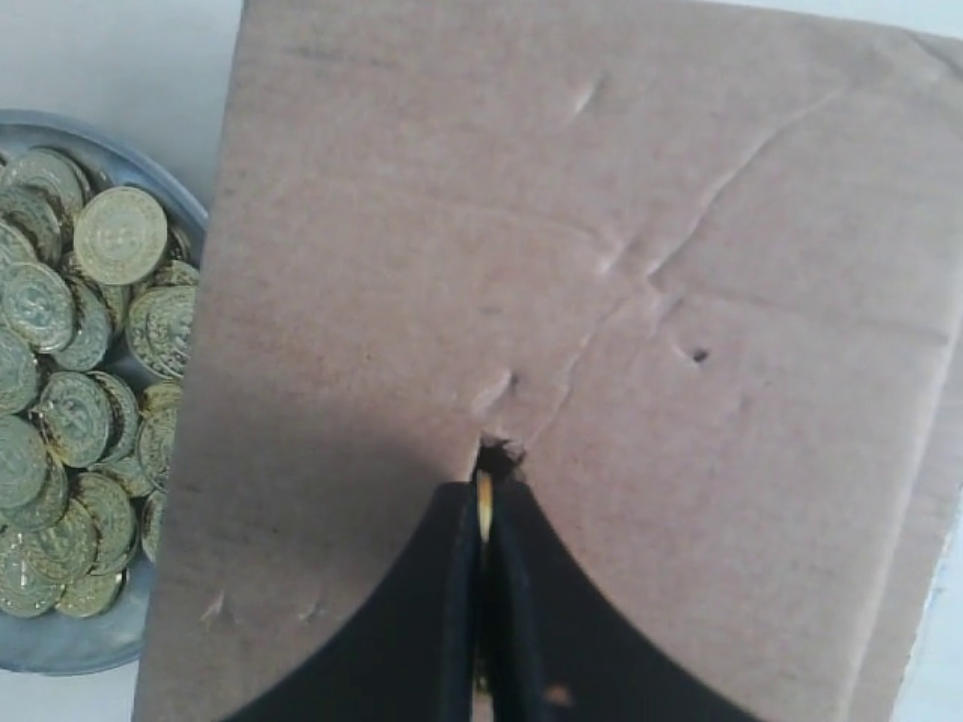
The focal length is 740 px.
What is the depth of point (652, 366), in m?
0.128
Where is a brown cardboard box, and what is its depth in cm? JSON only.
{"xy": [640, 239], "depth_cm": 12.6}
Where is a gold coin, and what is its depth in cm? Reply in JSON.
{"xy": [122, 226], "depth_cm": 25.6}
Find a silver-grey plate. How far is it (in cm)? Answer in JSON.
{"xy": [54, 643], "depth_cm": 27.8}
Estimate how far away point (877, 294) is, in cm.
12.0
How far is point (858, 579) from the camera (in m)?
0.124
